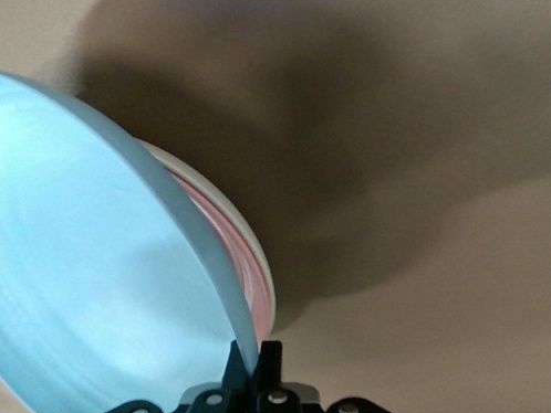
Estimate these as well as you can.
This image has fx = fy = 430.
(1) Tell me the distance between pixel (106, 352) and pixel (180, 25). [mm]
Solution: 150 mm
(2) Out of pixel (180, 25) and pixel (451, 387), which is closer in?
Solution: pixel (180, 25)
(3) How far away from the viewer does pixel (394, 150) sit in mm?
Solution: 186 mm
